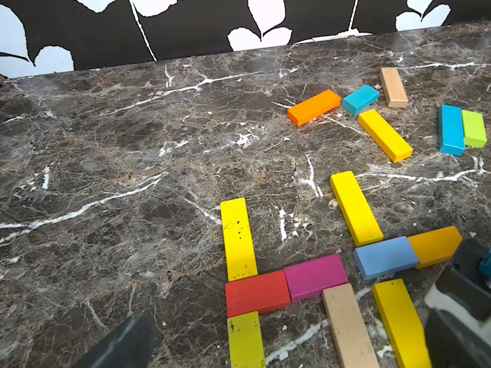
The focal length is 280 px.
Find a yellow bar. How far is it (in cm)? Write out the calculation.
Pixel: (363, 225)
Opposite edges: (340, 173), (370, 243)
Apparent span = √((370 - 340)² + (243 - 173)²) = 76 px
Physical span ≈ 9.1 cm
Distance = focal length × physical span / apparent span = 280 × 9.1 / 76 = 33.5 cm
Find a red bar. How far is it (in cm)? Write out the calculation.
Pixel: (259, 293)
Opposite edges: (226, 301), (288, 288)
Apparent span = √((288 - 226)² + (301 - 288)²) = 63 px
Physical span ≈ 5.9 cm
Distance = focal length × physical span / apparent span = 280 × 5.9 / 63 = 26.2 cm
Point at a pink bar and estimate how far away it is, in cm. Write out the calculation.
Pixel: (318, 274)
Opposite edges: (288, 285), (344, 269)
Apparent span = √((344 - 288)² + (285 - 269)²) = 58 px
Physical span ≈ 5.9 cm
Distance = focal length × physical span / apparent span = 280 × 5.9 / 58 = 28.5 cm
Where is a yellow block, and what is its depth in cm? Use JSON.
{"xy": [248, 365], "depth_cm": 23.6}
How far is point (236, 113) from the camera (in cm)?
45.9
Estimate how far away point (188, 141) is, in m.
0.42
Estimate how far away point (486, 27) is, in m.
0.66
